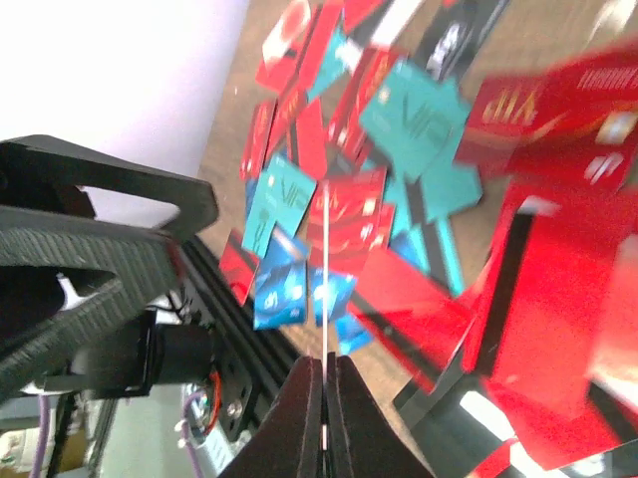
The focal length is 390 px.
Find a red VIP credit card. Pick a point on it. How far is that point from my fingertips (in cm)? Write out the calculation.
Where the fingertips would meet: pixel (323, 379), depth ≈ 9.5 cm
Red VIP credit card: pixel (255, 148), depth ≈ 44.4 cm
Forward = object depth - fingertip depth = 44.4 - 9.5 = 34.9 cm
Right of the fingertips ≈ -7.2 cm
Down from the fingertips ≈ -13.7 cm
Total distance = sqrt(forward^2 + right^2 + down^2) = sqrt(34.9^2 + (-7.2)^2 + (-13.7)^2) = 38.2 cm
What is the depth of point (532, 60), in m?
0.203
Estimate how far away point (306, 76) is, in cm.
38.7
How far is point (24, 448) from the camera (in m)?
1.085
